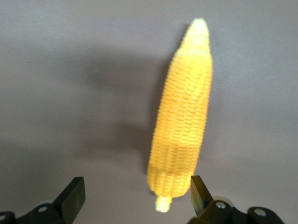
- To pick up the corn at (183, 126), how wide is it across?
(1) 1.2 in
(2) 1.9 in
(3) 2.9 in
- 2
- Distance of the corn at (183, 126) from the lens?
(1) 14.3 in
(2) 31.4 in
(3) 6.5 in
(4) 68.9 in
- 3
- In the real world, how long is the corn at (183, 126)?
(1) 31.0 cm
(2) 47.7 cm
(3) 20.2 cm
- 3
